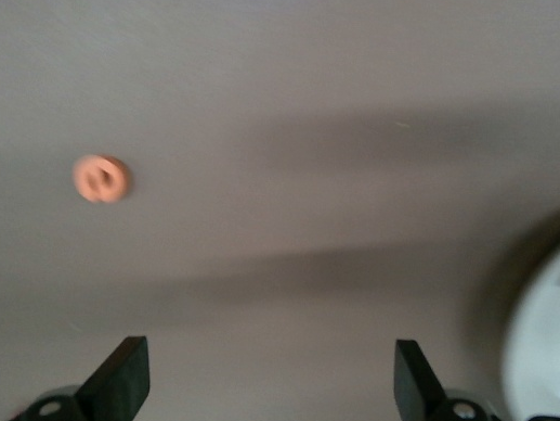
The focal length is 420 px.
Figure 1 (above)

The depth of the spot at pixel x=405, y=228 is 0.25m.
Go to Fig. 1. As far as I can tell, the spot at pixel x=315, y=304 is 0.26m from the camera.
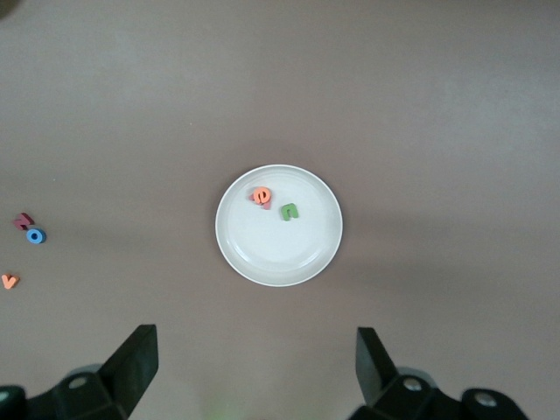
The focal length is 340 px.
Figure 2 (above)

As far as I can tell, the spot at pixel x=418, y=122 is 0.52m from the camera.
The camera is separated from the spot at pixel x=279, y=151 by 0.53m.
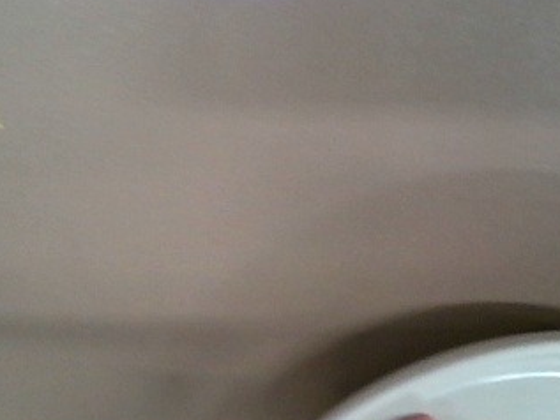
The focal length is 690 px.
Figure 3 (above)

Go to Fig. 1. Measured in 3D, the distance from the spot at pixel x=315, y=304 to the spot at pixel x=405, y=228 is 0.07m.
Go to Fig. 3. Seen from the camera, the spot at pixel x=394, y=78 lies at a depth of 0.17m.
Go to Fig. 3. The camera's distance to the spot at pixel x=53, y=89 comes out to 0.17m.
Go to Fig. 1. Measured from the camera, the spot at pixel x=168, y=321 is 0.27m away.
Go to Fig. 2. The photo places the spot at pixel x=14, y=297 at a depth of 0.58m.
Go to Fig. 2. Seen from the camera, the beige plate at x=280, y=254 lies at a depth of 0.56m.
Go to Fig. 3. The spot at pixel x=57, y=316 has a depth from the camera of 0.19m.
